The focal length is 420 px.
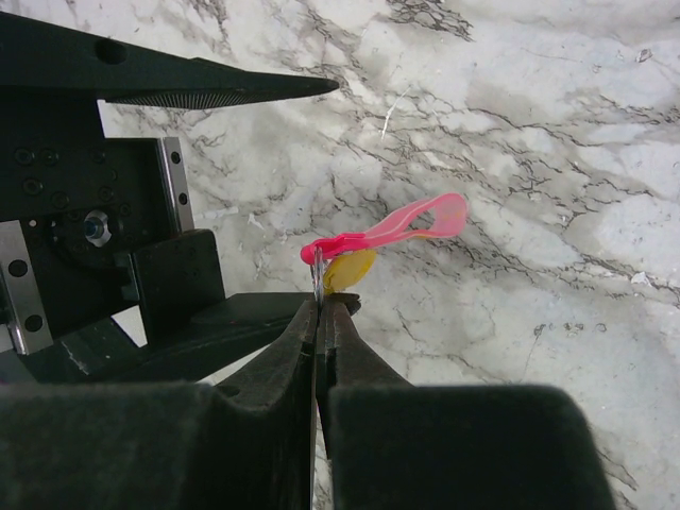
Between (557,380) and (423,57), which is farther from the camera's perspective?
(423,57)

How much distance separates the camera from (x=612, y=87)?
0.830 ft

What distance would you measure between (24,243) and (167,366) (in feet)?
0.21

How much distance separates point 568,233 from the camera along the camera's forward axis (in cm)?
26.5

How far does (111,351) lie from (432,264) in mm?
329

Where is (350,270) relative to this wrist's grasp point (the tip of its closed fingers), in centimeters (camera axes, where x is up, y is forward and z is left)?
(1.3, 2.8, -1.0)

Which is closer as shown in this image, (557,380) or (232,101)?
(232,101)

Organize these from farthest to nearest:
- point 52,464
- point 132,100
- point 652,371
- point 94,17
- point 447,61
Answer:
point 94,17 > point 447,61 > point 652,371 > point 132,100 > point 52,464

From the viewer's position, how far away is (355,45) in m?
0.31

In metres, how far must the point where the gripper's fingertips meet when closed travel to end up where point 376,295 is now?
0.17

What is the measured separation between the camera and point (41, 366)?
449 mm

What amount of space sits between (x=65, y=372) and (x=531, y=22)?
1.720 feet

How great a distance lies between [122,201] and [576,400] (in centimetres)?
28.6

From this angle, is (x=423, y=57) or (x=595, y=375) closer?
(x=595, y=375)

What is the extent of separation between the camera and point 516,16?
270 millimetres

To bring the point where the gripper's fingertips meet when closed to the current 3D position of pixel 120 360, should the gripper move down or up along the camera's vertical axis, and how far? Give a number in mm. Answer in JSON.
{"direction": "down", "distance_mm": 21}

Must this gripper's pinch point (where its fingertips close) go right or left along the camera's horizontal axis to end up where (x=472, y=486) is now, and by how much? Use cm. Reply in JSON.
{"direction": "right", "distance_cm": 1.6}

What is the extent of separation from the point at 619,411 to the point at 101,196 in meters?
0.31

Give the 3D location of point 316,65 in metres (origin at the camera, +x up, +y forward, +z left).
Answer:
(0.149, 0.323, 0.020)

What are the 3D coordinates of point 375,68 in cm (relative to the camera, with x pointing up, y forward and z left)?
(13.8, 30.6, -2.5)

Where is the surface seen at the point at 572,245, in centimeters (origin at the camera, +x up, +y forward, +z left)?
(0.7, 26.5, -14.7)

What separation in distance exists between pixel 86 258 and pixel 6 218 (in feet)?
0.12

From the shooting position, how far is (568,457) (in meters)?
0.03

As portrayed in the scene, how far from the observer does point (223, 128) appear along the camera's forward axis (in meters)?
0.36

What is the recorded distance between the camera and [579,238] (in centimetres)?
26.3

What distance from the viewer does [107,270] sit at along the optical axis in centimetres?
17.6

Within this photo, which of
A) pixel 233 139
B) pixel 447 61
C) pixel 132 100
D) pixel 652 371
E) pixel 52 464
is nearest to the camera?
pixel 52 464
